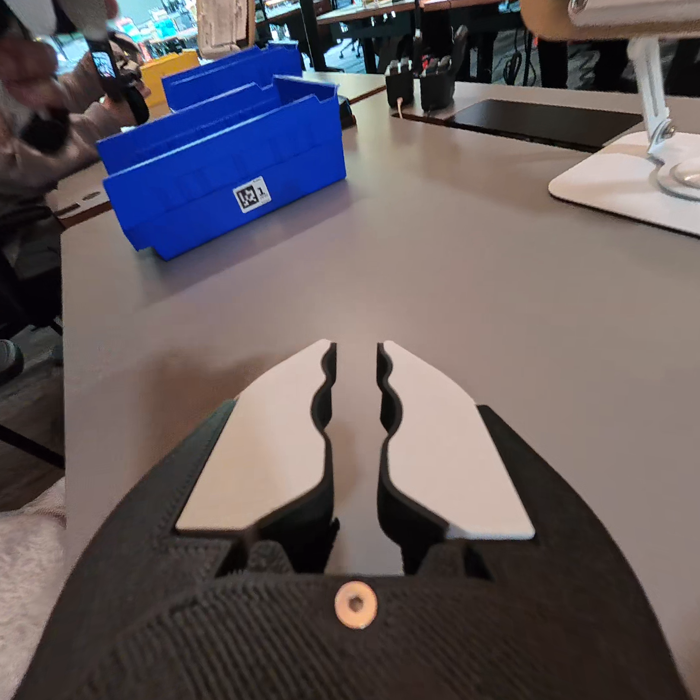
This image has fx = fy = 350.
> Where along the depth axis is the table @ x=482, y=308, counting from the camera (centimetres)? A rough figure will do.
27 centimetres
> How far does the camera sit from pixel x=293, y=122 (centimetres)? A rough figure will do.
41 centimetres
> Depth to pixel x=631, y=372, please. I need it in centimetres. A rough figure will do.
20 centimetres
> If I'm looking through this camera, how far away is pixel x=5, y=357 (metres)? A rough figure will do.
0.33 metres
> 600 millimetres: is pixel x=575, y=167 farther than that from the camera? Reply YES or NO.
NO
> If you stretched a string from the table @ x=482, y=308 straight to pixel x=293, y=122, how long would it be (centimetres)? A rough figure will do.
32 centimetres
